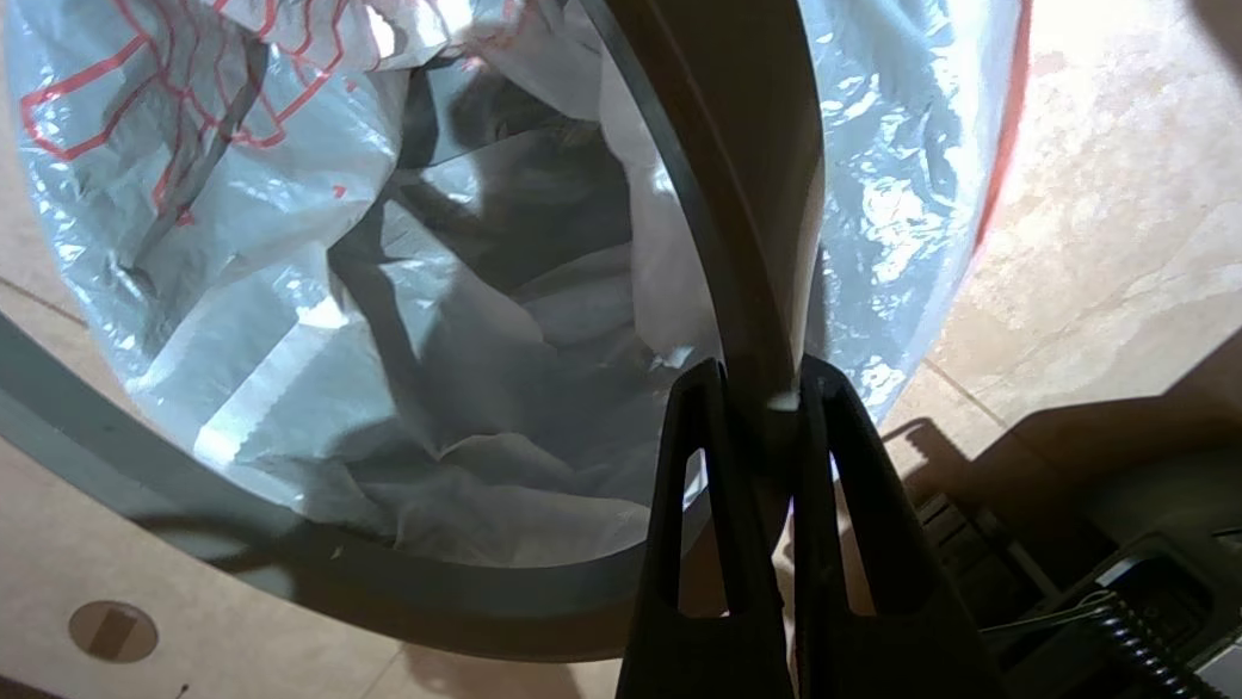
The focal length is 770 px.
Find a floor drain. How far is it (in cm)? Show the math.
Position in the image: (113, 631)
Endpoints: (68, 632), (158, 632)
Span in the image = 158 - 68 = 90 px
Real span ~ 6.3 cm
Depth = focal length * real span / span in the image = 770 * 6.3 / 90 = 53.9 cm
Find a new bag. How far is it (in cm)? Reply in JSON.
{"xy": [403, 334], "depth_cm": 27.8}
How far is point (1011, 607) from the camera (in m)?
0.49
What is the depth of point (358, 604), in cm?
21.9
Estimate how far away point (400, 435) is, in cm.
26.2
